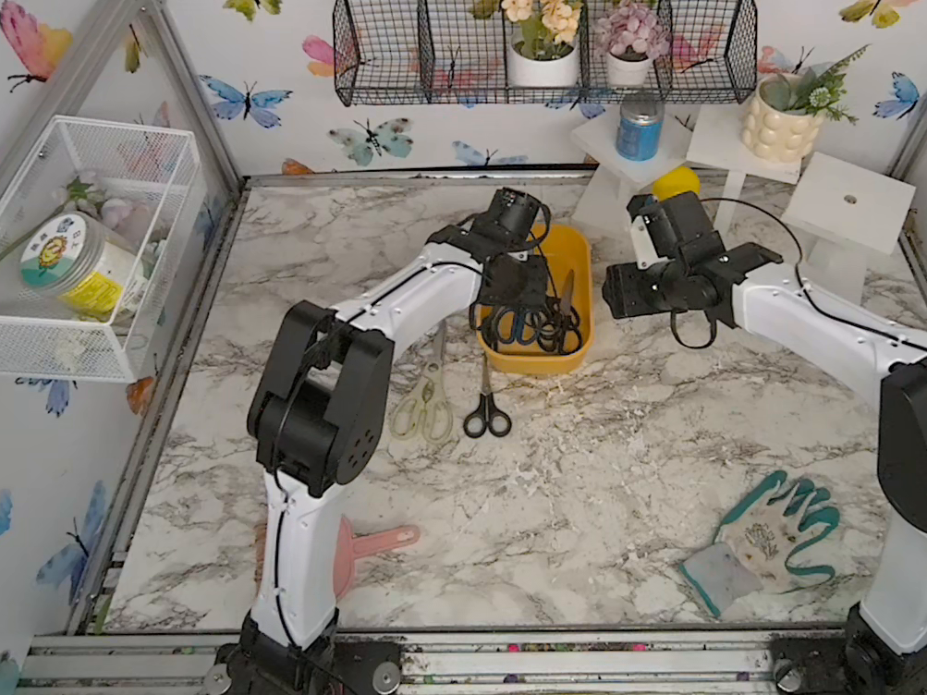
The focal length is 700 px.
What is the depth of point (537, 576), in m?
0.828
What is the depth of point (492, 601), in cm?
80.9
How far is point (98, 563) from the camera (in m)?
0.879
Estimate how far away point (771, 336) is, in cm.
64.2
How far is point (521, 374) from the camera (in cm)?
99.5
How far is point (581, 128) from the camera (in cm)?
109.6
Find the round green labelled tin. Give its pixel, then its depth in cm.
(89, 265), 64.4 cm
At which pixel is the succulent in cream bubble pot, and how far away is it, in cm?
(786, 114), 87.9 cm
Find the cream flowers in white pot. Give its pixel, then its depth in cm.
(541, 6), 82.3 cm
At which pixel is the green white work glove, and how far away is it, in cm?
(753, 548), 82.8 cm
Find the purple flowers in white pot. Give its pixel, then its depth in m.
(629, 35), 0.897 m
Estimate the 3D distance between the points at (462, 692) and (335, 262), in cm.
64.0
